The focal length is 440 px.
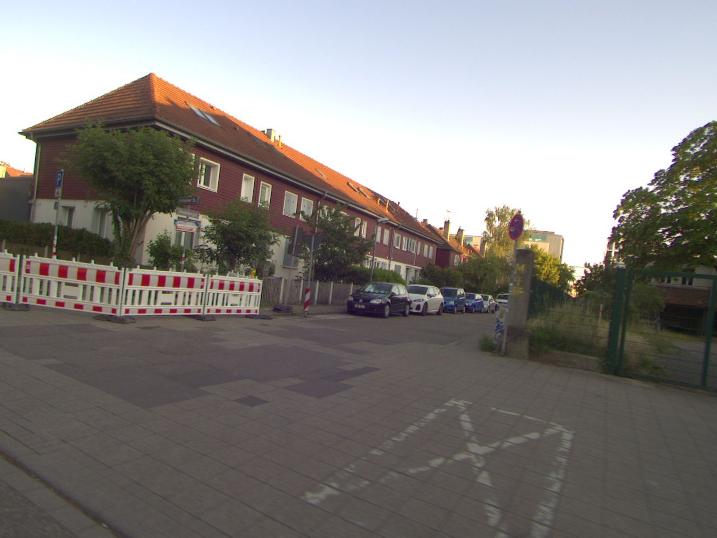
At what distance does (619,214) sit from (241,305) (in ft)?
112

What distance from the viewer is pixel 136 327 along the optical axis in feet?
28.0

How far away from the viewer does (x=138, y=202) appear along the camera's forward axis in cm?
1456

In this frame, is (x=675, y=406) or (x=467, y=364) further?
(x=467, y=364)

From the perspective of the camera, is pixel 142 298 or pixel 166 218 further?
pixel 166 218

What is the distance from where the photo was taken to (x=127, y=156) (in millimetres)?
12991

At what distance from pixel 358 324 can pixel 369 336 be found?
311cm

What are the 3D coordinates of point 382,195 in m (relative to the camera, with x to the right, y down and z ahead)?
(2.20, -6.76, 43.05)

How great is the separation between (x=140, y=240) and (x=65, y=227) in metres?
4.15

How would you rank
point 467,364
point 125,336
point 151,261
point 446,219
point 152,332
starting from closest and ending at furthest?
point 125,336, point 152,332, point 467,364, point 151,261, point 446,219

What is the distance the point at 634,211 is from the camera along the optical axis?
33849 millimetres

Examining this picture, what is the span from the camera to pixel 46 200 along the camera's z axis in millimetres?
19420

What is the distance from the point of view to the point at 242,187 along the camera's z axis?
798 inches

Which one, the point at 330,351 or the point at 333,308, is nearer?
the point at 330,351

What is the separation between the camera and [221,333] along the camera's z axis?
29.9 ft

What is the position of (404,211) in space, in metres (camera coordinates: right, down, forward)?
(4.71, -5.64, 45.86)

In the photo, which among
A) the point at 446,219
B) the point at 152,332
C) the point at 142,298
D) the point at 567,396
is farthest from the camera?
the point at 446,219

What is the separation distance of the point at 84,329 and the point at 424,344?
25.9ft

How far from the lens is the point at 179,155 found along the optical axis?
13607mm

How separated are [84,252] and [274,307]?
22.8 feet

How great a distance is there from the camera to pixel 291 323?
12.6 metres

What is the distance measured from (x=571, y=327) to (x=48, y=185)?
21.4m

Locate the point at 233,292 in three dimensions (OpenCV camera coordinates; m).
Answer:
(-3.39, 0.62, 11.80)
